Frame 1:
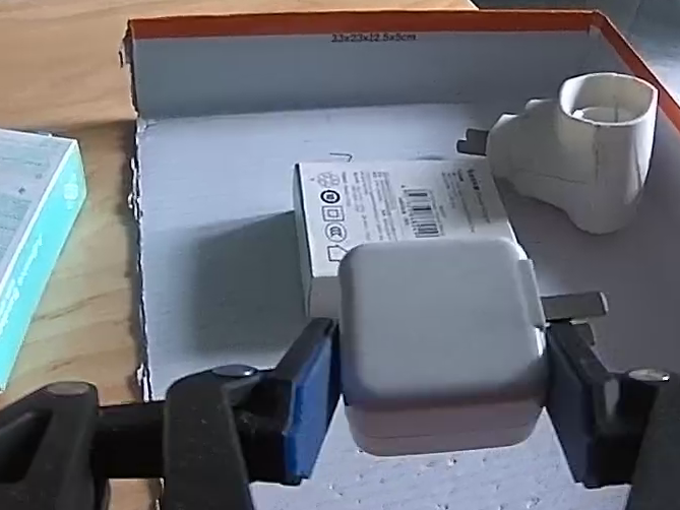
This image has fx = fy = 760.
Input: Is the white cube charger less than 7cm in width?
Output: Yep
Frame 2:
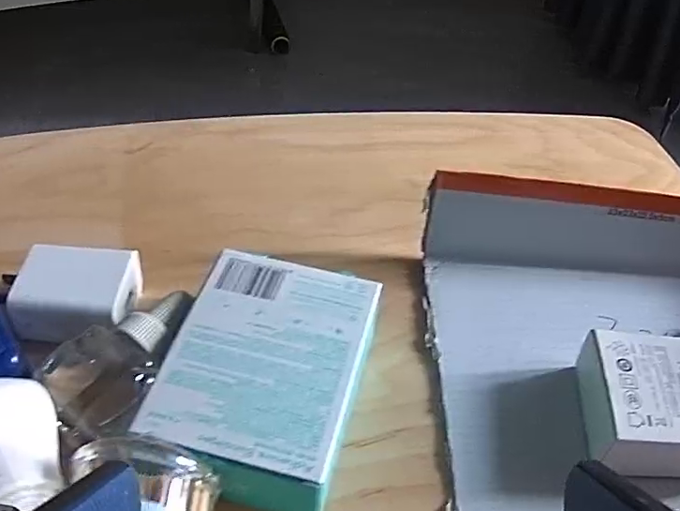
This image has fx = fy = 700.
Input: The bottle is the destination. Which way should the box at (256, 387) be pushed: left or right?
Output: Left
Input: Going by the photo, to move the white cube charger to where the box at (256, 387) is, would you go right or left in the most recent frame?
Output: Right
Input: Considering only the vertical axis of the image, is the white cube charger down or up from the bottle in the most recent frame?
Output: Up
